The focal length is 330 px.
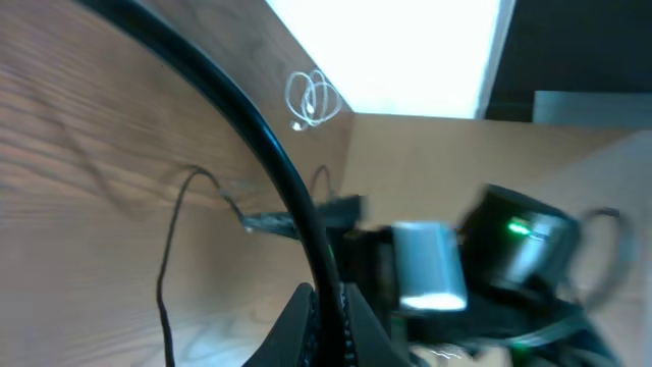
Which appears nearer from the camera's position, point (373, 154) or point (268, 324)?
point (268, 324)

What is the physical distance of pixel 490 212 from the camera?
244 millimetres

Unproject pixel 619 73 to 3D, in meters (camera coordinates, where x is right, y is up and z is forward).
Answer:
(0.627, 0.237, 0.704)

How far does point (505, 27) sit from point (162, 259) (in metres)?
0.639

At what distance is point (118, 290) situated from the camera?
36.1 centimetres

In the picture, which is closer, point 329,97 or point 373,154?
point 329,97

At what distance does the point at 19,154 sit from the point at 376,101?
31.75 inches

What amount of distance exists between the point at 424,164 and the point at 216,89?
0.946 m

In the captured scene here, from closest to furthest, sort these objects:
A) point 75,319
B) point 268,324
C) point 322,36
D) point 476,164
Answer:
1. point 75,319
2. point 322,36
3. point 268,324
4. point 476,164

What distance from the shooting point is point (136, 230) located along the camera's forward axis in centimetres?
37.3

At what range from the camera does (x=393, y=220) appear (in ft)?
3.191

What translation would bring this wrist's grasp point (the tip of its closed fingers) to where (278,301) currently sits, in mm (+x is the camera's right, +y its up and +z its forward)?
(-108, -224, 633)

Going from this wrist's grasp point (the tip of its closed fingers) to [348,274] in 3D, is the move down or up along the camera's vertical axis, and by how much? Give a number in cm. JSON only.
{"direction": "down", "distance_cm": 3.3}

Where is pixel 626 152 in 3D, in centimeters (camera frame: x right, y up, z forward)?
(72.7, 7.7, 79.9)

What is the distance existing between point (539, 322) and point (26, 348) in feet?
1.375

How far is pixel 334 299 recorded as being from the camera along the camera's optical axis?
0.079 metres

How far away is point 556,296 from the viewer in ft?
0.760

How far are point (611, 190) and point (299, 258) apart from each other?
0.781 m

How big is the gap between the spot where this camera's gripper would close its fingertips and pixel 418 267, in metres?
0.135

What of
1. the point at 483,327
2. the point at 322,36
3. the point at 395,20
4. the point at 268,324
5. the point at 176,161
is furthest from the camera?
the point at 268,324

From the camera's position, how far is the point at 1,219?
10.18 inches

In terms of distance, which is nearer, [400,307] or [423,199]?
[400,307]

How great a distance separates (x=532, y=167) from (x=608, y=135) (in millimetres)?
186

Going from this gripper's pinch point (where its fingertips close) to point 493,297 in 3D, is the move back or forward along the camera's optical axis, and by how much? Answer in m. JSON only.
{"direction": "forward", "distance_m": 0.145}

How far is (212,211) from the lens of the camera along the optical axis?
0.489 metres

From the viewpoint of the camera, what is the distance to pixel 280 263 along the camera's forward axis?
71.5cm

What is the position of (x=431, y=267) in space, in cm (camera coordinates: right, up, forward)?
(6.7, -5.4, 21.4)
